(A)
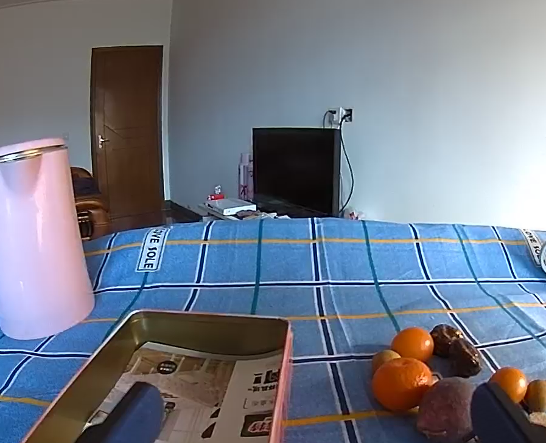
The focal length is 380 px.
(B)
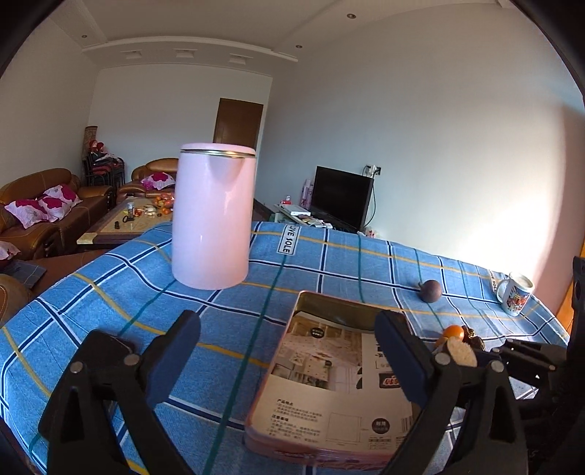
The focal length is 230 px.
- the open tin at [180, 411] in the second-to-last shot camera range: 0.25 meters
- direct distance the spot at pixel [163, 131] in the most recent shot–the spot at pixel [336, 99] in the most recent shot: 3.00 meters
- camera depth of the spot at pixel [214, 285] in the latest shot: 0.33 meters
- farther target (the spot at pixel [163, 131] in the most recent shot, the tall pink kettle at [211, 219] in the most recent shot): the spot at pixel [163, 131] in the most recent shot
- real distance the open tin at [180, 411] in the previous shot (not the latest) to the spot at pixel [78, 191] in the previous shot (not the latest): 3.57 meters
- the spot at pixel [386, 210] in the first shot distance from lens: 1.71 meters
